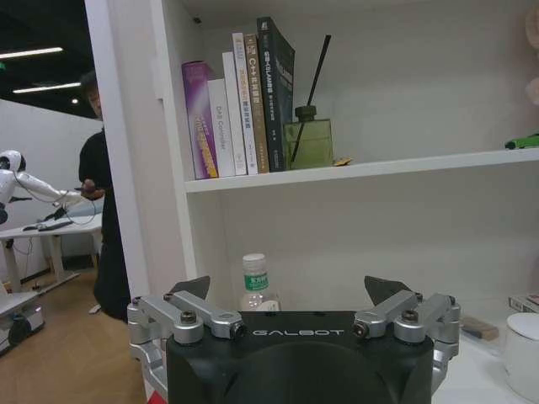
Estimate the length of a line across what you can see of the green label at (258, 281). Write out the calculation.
Physical size ≈ 3.8 cm
Opposite edges: (245, 283), (267, 281)
Size in the image = √((267 − 245)² + (283 − 281)²) = 22 px
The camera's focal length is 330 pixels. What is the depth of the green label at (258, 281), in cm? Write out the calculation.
Distance from the camera = focal length × physical size ÷ size in the image = 330 × 3.8 ÷ 22 = 57.0 cm
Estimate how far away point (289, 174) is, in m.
0.525
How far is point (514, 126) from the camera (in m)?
0.713
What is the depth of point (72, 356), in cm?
217.0
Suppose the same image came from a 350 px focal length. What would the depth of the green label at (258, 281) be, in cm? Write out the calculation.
Distance from the camera = focal length × physical size ÷ size in the image = 350 × 3.8 ÷ 22 = 60.5 cm
